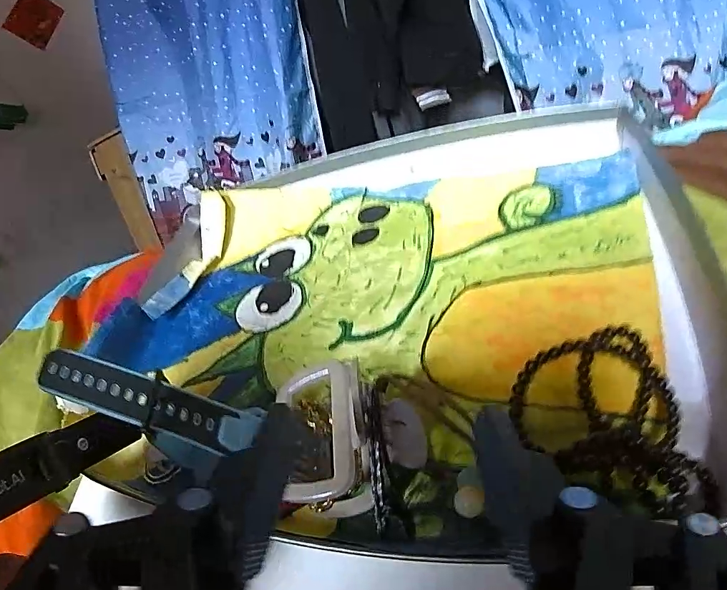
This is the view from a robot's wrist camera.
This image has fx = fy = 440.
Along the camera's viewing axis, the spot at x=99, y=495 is 9 inches out.
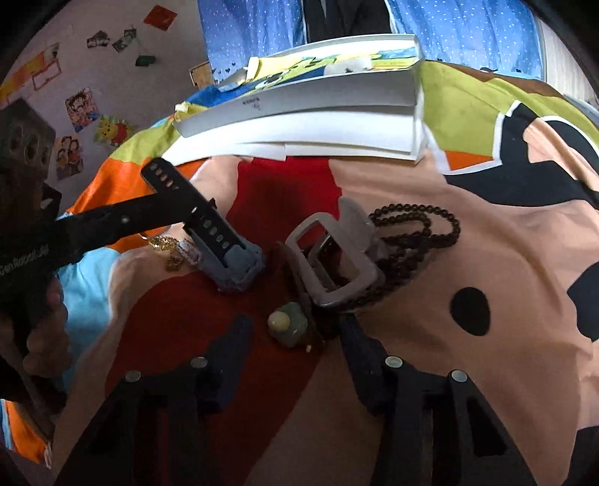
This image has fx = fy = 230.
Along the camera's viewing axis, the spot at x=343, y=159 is 7 inches out.
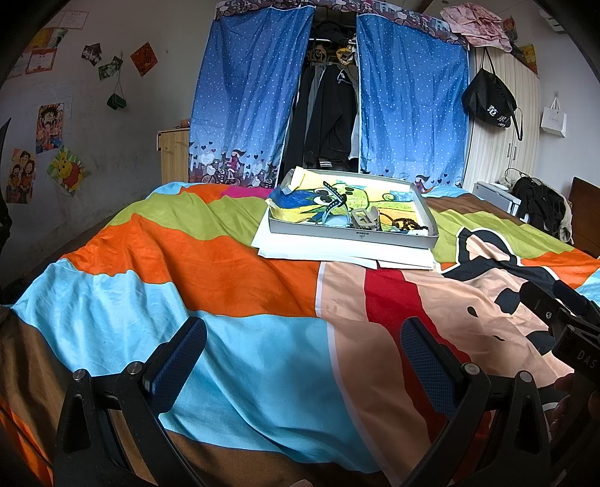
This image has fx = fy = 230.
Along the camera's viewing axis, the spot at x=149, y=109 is 65 inches out.
